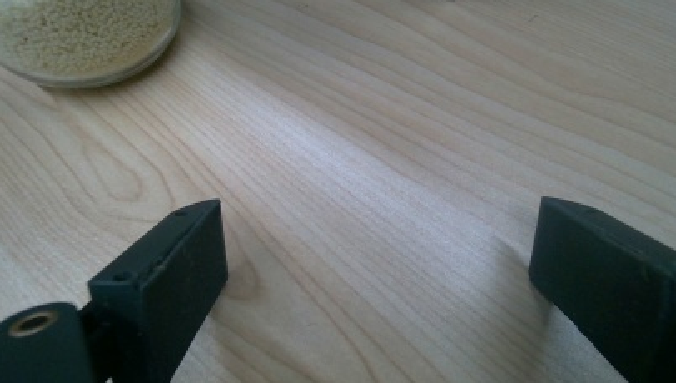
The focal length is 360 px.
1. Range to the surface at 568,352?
7.3 cm
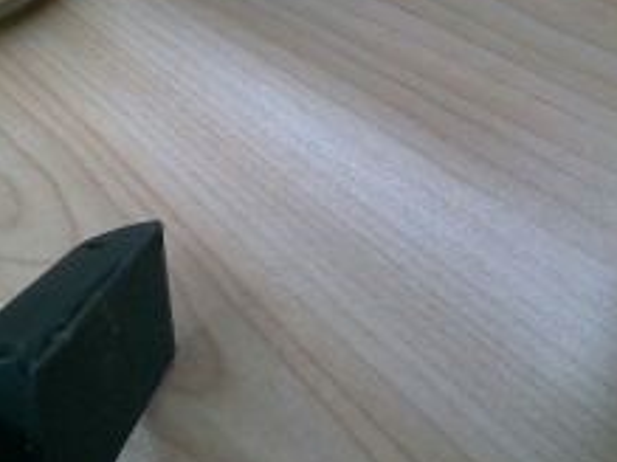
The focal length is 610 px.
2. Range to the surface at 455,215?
9.0 cm
